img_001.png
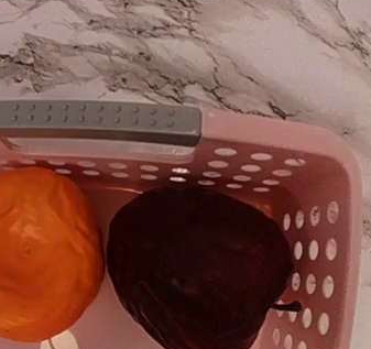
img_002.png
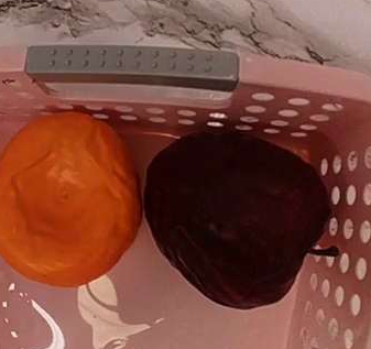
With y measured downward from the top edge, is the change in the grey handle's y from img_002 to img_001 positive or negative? positive
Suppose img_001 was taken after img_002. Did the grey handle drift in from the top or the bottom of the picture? the top
